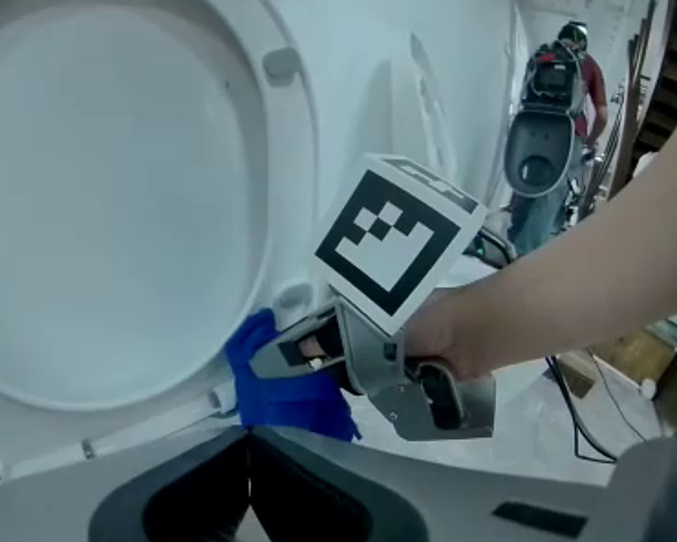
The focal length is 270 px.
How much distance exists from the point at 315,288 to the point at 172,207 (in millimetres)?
159

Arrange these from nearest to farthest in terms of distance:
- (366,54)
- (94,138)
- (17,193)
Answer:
(17,193) < (94,138) < (366,54)

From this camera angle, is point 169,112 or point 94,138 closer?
point 94,138

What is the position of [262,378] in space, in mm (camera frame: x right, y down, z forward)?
(-60, 90, 215)

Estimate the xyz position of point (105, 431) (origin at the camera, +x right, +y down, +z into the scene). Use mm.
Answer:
(-186, 138, 156)

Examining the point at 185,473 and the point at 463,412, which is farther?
the point at 463,412

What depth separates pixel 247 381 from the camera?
224mm

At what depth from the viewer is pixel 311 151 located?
237mm

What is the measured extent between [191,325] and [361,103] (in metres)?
0.722

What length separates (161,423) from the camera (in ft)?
0.627

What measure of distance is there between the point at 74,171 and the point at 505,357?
26.9cm

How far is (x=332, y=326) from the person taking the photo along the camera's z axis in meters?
0.169

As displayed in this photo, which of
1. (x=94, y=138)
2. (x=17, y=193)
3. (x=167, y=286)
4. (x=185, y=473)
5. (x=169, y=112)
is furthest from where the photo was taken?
(x=167, y=286)

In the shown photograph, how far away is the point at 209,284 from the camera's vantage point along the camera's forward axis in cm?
20.5

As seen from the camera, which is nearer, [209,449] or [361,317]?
[209,449]

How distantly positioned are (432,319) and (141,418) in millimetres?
243

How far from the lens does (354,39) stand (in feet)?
1.998

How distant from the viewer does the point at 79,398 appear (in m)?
0.135

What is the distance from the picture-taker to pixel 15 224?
3.38 inches

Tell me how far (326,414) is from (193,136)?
23.3 centimetres

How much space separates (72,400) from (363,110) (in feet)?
2.719

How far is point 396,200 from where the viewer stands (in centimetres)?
13.2

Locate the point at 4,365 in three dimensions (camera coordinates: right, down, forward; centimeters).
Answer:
(-20.5, 6.0, 8.7)
